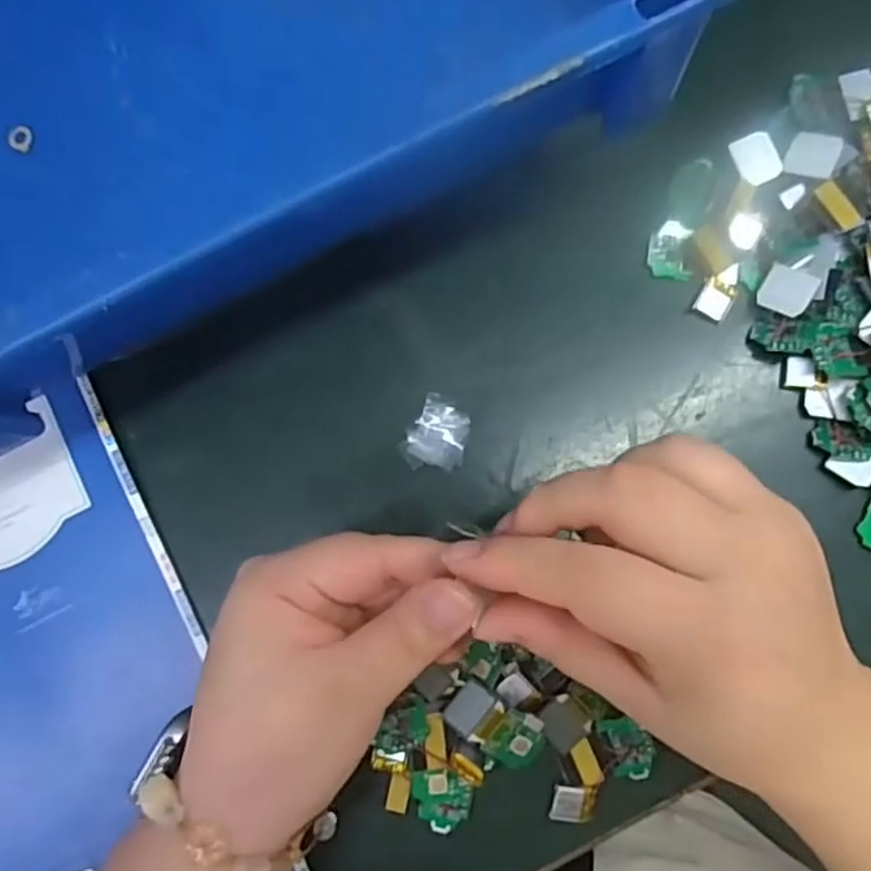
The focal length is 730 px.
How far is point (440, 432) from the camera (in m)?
0.318
